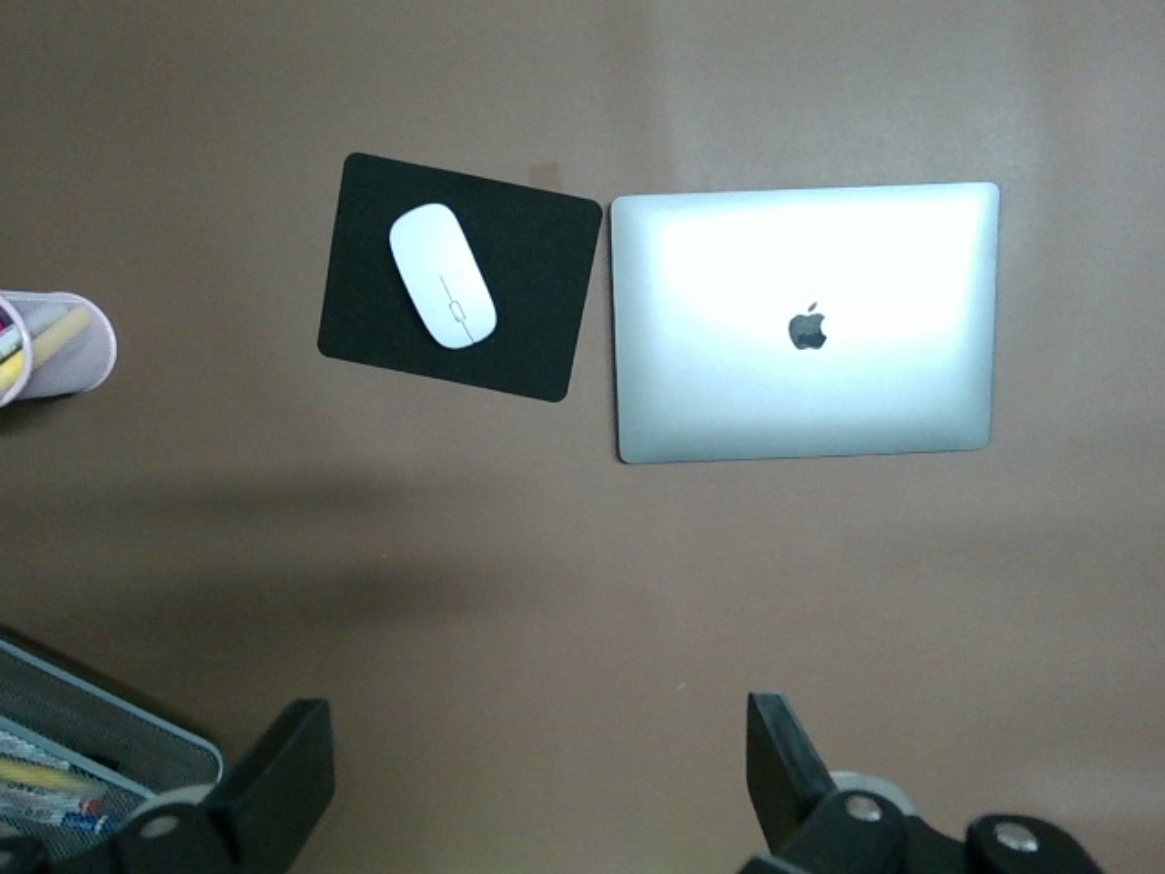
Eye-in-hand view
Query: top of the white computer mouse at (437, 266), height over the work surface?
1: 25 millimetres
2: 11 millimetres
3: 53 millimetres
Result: 1: 25 millimetres
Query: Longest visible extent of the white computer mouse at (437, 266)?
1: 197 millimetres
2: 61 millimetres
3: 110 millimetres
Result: 3: 110 millimetres
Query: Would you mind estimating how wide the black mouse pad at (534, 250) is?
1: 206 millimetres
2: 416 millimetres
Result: 1: 206 millimetres
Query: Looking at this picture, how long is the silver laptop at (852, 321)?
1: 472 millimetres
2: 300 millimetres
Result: 2: 300 millimetres
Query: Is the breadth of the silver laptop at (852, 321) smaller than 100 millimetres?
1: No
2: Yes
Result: 1: No
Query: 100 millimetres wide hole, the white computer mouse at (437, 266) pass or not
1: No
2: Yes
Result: 2: Yes
